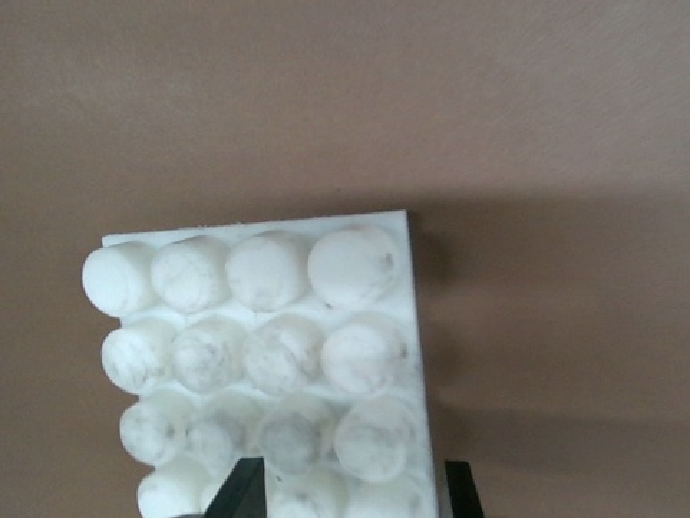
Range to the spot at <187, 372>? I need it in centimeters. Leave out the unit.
16.7

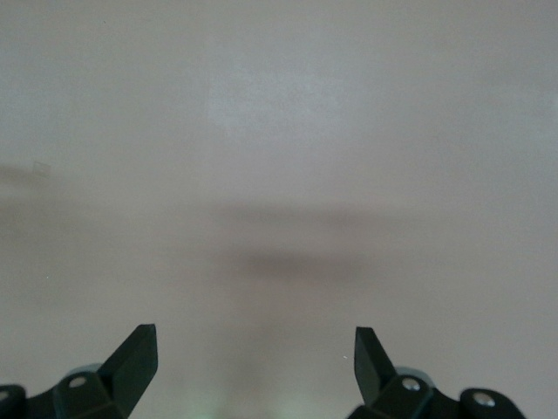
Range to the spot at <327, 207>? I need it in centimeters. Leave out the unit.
56.8

